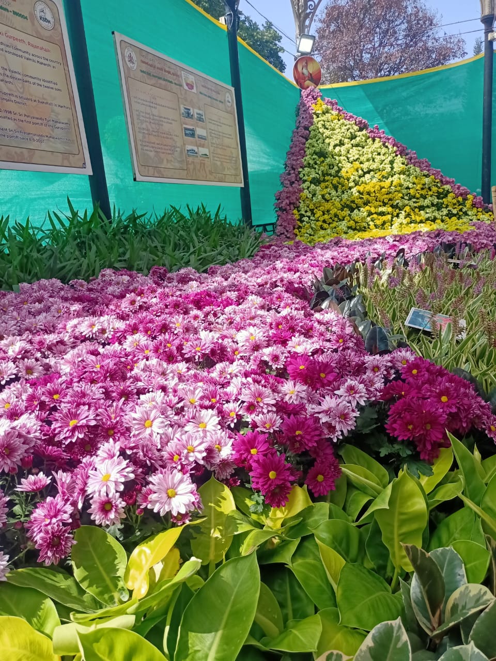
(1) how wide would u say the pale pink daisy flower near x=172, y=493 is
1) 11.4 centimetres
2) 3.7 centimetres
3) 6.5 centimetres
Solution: 3) 6.5 centimetres
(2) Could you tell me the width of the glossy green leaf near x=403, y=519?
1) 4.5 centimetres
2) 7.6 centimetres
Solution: 2) 7.6 centimetres
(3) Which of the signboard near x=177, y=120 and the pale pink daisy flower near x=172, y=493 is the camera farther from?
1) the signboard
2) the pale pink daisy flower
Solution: 1) the signboard
